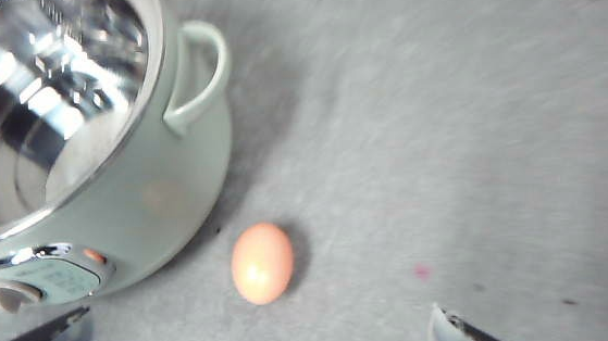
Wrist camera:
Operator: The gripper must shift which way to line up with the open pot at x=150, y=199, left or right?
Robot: Left.
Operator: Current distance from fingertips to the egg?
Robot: About 19.8 centimetres.
